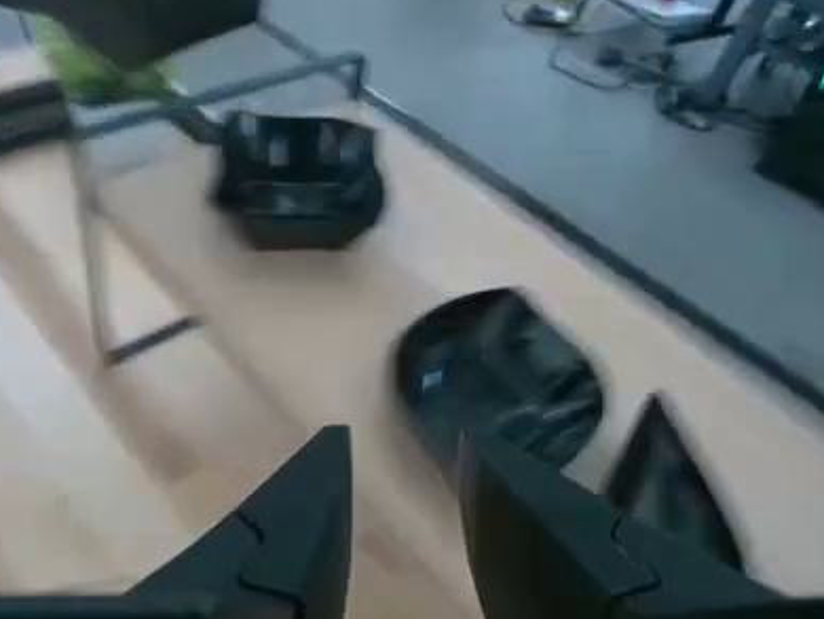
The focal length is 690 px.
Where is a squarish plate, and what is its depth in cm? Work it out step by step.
Position in the image: (301, 174)
Endpoints: (219, 178), (383, 188)
Apparent span = sqrt((383 - 219)^2 + (188 - 178)^2) = 164 px
Real span: about 8.5 cm
Distance = focal length * real span / apparent span = 690 * 8.5 / 164 = 35.8 cm
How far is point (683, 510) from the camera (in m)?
0.258
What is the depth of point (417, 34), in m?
2.772
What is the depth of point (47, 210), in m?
0.579
